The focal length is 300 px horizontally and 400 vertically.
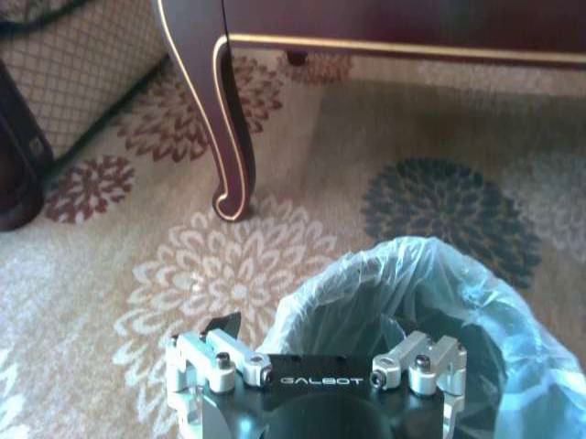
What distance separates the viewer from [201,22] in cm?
51.7

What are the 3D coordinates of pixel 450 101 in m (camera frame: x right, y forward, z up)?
(0.542, 1.027, 0.314)

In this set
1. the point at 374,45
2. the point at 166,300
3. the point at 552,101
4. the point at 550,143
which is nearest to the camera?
the point at 374,45

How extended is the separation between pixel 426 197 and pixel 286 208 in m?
0.36

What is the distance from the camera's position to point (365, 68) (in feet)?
3.89

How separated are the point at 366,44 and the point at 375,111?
0.56 meters

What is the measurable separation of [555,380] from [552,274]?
512mm

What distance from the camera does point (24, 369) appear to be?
553mm

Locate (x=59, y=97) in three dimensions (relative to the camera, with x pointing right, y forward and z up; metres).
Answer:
(-0.627, 0.788, 0.247)

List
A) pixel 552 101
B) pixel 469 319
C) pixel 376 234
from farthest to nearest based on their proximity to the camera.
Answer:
1. pixel 552 101
2. pixel 376 234
3. pixel 469 319

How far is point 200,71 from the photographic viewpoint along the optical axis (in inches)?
22.37

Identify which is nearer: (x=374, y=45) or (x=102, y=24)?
(x=374, y=45)

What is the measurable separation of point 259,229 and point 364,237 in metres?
0.26

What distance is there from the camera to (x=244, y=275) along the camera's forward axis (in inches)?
25.97

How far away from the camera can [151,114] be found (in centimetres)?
105.6

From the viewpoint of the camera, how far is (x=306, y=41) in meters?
0.49

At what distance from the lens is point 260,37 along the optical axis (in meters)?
0.51

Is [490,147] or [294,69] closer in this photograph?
[490,147]

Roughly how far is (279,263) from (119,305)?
0.34 m

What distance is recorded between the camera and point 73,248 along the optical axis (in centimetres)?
72.3

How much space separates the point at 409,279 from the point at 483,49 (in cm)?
31.9

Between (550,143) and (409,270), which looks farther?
(550,143)

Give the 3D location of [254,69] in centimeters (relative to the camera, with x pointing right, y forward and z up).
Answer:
(-17.1, 123.6, 47.5)
